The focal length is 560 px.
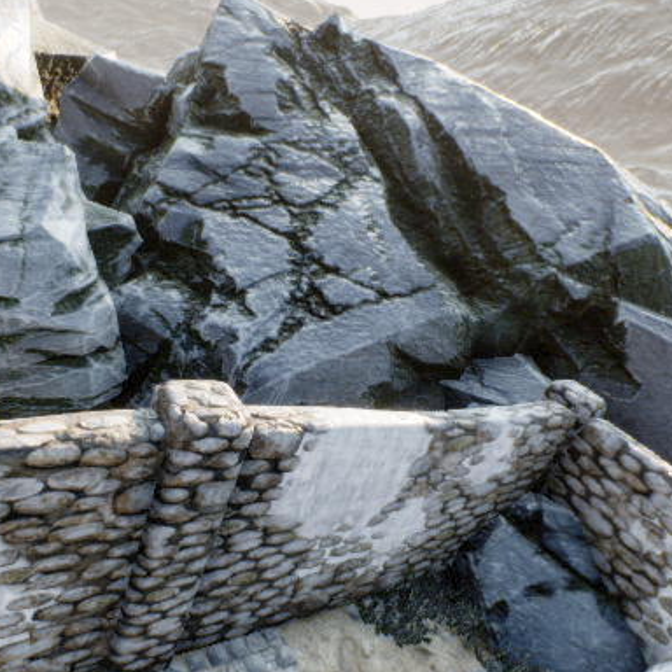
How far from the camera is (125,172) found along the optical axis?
47.2 feet

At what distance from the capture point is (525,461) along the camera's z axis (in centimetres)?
800

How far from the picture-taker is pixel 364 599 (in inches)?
299

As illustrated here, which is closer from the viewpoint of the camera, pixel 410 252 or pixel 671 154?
pixel 410 252

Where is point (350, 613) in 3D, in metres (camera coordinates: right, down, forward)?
(0.19, 3.69, 7.33)

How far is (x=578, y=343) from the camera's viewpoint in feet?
34.2

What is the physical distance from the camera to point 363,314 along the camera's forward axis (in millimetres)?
8778

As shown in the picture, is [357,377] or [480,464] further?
[357,377]

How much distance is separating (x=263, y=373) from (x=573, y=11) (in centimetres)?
9463

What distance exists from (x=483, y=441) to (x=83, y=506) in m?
4.78

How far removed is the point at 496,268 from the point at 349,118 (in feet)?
16.2

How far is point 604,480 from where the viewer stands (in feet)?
26.0

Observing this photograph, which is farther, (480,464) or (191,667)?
(480,464)

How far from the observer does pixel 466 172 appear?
11.9 meters

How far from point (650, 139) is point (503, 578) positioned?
2799 inches

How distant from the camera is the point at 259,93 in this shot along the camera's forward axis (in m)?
12.1

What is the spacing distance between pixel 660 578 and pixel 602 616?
3.14ft

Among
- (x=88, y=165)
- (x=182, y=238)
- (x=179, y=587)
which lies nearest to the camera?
(x=179, y=587)

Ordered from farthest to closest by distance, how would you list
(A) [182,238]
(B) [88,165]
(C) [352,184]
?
1. (B) [88,165]
2. (C) [352,184]
3. (A) [182,238]

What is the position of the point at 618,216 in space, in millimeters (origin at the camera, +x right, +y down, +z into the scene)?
(5692, -2399, 11627)

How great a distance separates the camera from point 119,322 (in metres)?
8.99

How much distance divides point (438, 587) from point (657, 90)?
77.5 m

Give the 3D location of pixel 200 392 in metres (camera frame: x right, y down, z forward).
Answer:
(-1.16, 0.49, 4.71)
